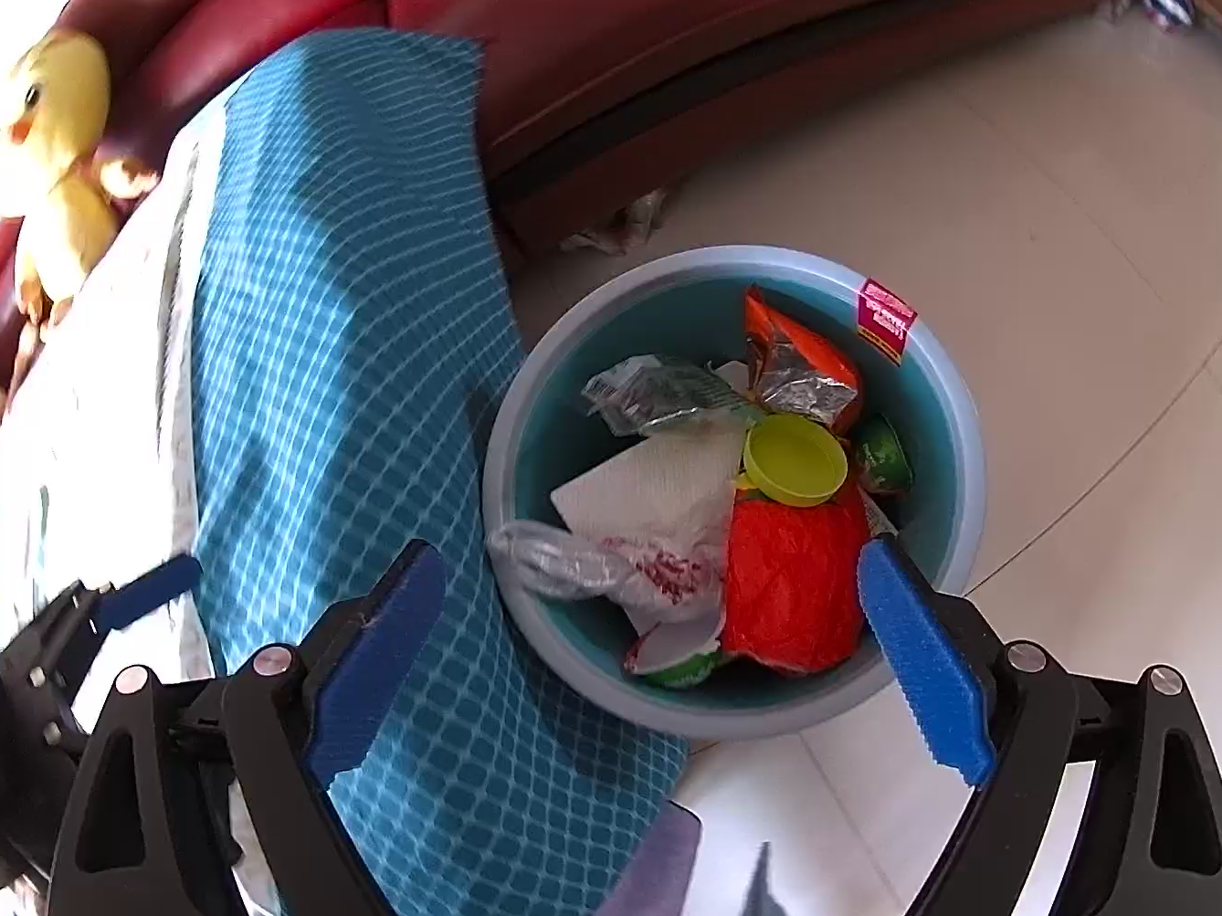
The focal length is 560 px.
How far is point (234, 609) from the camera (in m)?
0.20
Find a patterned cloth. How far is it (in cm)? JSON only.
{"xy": [352, 321], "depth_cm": 23.6}
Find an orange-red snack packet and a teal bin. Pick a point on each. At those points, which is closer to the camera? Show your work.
Orange-red snack packet: at (799, 371), depth ≈ 27.1 cm
Teal bin: at (678, 305), depth ≈ 30.3 cm
Compare the depths: 27.1 < 30.3
Closer: orange-red snack packet
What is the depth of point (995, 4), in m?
0.59
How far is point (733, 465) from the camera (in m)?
0.29
